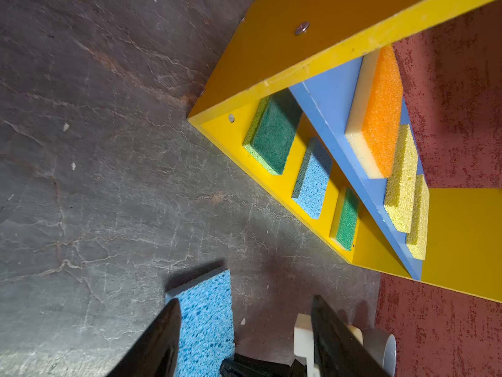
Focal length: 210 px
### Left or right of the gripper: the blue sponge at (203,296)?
left

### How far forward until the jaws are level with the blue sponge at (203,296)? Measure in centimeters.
approximately 9.9 centimeters

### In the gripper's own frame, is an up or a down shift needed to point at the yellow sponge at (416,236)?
down

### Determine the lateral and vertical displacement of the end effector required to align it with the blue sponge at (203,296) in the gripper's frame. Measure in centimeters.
left 4.6 centimeters, down 11.9 centimeters

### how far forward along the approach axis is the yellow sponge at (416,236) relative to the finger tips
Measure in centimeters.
approximately 19.9 centimeters

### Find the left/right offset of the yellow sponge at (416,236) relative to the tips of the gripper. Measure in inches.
right 10.6 inches

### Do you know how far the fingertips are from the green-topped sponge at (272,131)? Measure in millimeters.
approximately 234 millimeters

